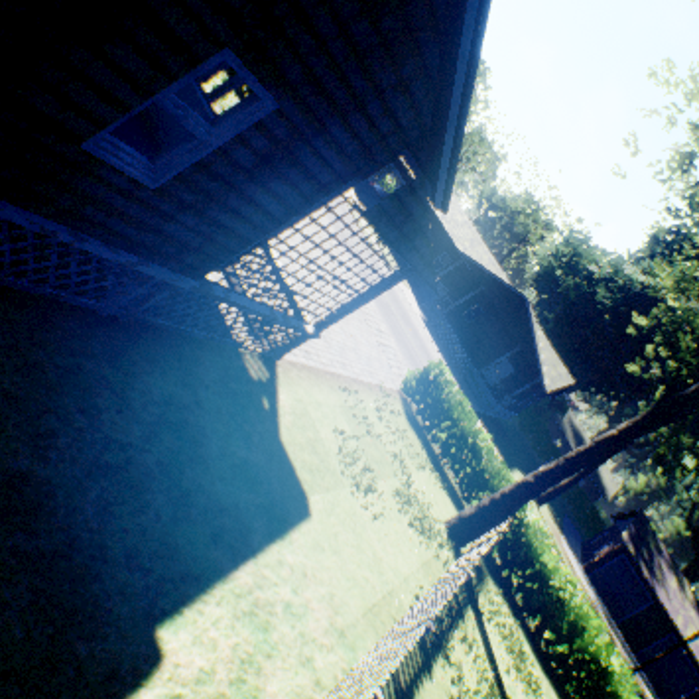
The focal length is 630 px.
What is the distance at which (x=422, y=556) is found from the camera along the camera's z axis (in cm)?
1474

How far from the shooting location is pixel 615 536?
46.7 m

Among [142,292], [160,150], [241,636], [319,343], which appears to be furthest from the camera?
[319,343]

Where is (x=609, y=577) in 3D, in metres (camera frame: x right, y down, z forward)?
(18.01, 15.52, 43.15)

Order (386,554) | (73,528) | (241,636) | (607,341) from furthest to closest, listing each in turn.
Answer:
(607,341) → (386,554) → (241,636) → (73,528)

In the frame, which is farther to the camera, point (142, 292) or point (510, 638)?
point (510, 638)

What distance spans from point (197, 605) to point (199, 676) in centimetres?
72

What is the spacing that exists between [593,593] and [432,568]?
104 ft

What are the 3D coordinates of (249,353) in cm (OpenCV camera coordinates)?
(-180, 1, 1226)

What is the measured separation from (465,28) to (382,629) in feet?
30.4

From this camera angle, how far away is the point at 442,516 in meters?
18.1

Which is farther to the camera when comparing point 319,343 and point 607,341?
point 607,341

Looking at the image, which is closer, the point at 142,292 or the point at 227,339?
the point at 142,292

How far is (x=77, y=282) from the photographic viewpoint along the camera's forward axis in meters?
8.55

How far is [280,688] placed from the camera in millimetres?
7772

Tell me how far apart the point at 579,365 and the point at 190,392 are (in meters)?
65.8

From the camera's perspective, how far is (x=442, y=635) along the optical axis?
13145mm

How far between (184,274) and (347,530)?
573 cm

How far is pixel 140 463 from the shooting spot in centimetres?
772

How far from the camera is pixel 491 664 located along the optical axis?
14662mm

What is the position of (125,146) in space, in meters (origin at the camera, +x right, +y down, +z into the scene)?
(-3.25, -3.03, 9.52)

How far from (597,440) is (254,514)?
10.9 meters

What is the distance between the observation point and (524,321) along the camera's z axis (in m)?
42.3
